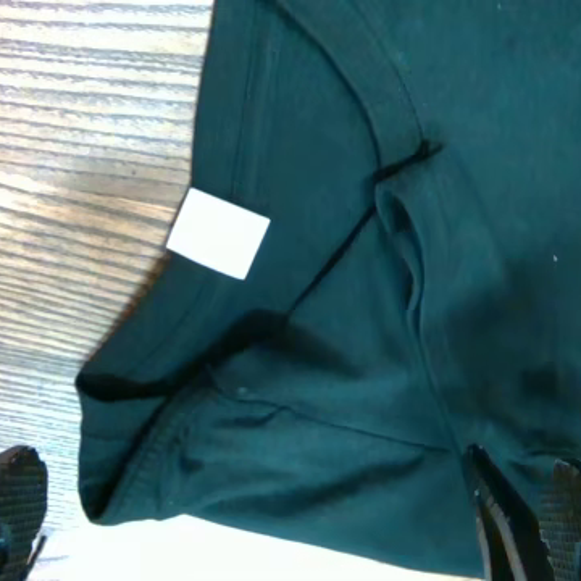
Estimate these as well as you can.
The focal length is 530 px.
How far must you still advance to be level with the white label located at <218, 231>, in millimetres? ~134 mm.
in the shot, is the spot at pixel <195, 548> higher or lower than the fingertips Lower.
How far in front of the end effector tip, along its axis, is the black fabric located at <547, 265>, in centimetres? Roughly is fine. ~15 cm.
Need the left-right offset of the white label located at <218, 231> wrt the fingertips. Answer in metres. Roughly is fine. 0.03 m left.
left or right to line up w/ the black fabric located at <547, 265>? Right.
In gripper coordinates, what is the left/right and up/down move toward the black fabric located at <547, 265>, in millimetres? 113 mm right and 21 mm down.
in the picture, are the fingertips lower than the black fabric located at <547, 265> Yes.
